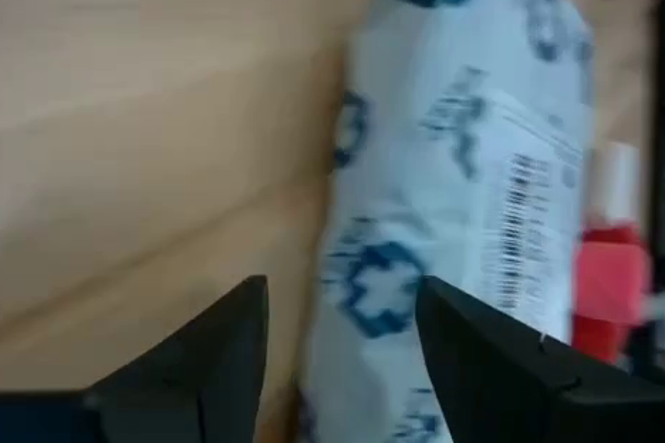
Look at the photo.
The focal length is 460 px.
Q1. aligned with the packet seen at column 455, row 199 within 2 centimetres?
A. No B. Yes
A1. A.

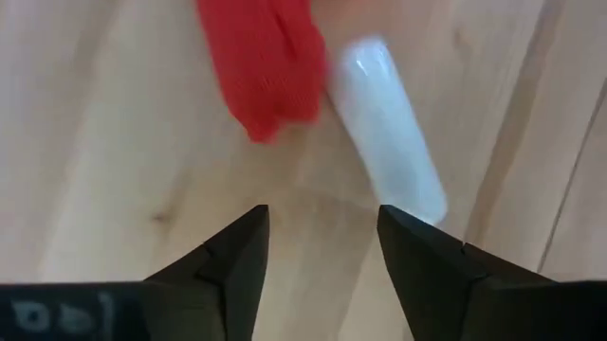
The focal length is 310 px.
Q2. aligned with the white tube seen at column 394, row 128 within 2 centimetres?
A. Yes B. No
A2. B.

